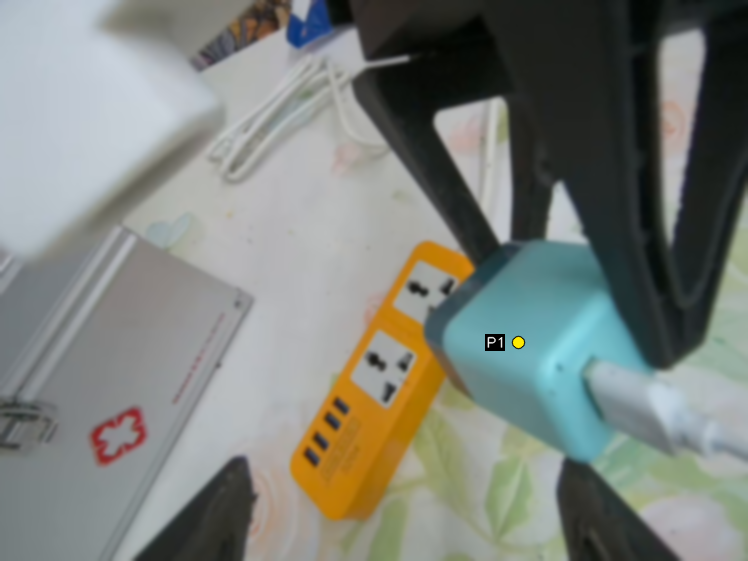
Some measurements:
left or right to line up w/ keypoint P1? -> right
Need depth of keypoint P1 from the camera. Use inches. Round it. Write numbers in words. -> three inches
